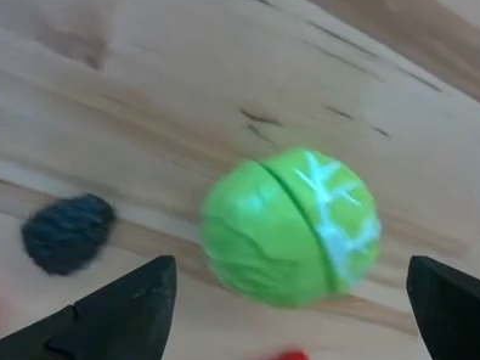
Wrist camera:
What distance is the dark berry from the camera at? In centimeters, please. Answer: 11.6
Width across the green ball, please. In centimeters, please. Answer: 5.1
Give the 3D distance separating the green ball at (289, 226) and the dark berry at (69, 234). In centimeters, please. Answer: 6.6
